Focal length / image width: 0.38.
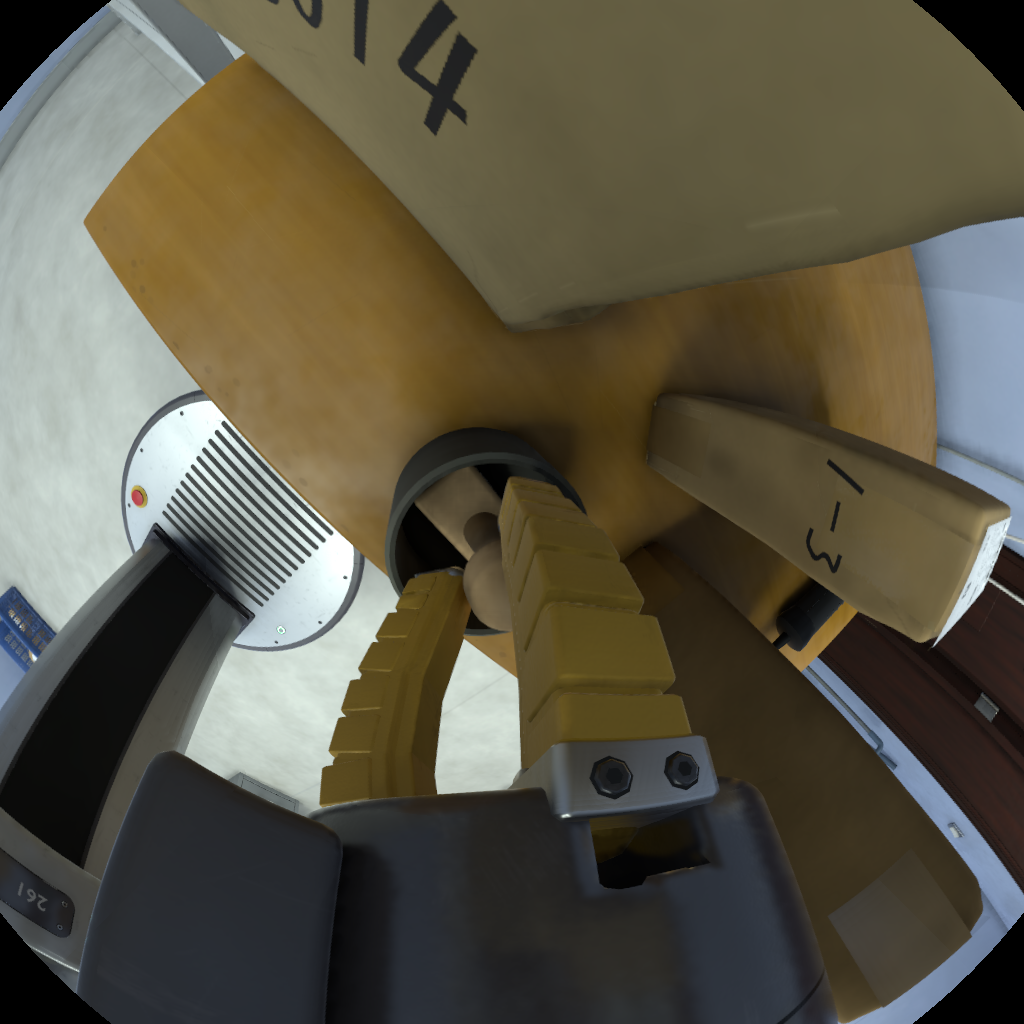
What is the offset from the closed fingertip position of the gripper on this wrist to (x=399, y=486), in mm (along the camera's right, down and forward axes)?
(-46, -33, 22)

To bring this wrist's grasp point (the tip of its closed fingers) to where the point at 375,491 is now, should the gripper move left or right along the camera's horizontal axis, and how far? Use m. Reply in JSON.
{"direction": "left", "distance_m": 0.065}

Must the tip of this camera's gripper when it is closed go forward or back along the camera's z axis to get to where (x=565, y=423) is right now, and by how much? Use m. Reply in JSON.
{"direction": "forward", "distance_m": 0.050}

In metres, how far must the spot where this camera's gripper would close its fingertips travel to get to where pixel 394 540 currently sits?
0.04

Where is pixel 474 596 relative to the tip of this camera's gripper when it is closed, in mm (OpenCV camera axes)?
(-10, 5, -17)

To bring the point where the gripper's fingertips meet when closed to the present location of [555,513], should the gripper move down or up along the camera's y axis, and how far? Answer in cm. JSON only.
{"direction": "up", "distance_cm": 2.2}

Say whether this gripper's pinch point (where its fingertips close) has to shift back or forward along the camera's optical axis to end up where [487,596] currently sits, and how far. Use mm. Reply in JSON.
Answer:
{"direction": "back", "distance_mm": 20}

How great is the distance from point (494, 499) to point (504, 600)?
0.205 ft

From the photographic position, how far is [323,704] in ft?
3.67

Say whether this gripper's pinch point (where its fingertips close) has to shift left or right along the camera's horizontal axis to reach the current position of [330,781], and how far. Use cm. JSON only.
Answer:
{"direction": "left", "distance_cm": 4.1}

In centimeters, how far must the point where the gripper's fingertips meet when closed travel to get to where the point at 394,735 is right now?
7.2

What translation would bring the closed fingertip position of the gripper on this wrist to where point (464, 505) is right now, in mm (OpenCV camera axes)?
(-19, -25, 29)

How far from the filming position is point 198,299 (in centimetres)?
12.4

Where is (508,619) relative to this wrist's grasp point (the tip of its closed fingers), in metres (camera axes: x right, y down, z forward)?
(0.000, 0.012, -0.019)

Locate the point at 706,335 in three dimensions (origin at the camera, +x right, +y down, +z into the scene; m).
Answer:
(0.108, -0.098, 0.185)

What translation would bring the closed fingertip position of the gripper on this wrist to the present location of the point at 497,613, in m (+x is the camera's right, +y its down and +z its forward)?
(-0.003, 0.010, -0.019)

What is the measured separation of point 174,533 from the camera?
1.873 ft

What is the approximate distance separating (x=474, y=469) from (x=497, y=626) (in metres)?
0.07

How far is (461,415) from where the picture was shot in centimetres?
17.8
